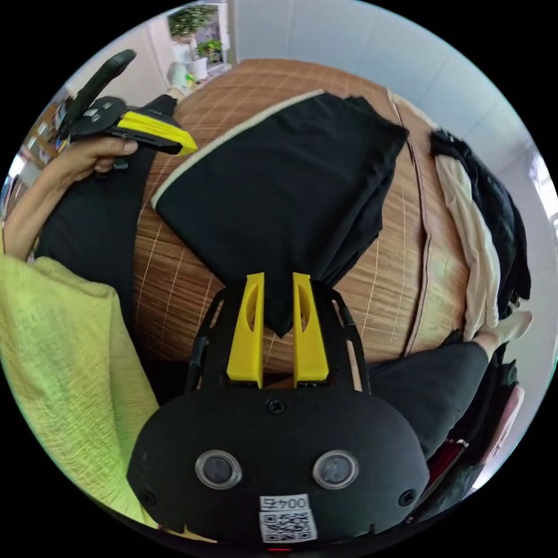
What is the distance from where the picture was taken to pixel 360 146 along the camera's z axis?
0.262 m

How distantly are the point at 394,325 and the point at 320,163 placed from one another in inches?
13.28

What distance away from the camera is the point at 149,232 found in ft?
0.808

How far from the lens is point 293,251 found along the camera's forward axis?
0.812 feet

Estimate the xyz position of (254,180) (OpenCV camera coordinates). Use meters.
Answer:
(-0.046, -0.181, 0.248)

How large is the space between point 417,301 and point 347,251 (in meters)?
0.189

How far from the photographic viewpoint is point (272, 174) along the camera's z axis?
251 millimetres

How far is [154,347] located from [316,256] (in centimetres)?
33.2

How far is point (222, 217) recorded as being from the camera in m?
0.242

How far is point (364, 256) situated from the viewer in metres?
0.259

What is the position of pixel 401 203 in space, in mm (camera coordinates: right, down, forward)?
(271, -181, 275)

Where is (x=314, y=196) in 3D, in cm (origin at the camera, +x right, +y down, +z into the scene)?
(5.8, -15.2, 25.4)

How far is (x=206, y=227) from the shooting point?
23.9cm

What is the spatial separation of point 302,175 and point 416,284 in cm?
30.7

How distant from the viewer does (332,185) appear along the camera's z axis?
25.6 cm

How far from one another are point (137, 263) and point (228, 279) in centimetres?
20.3

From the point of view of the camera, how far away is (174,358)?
0.771 feet

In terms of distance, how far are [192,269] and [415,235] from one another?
44.7 centimetres
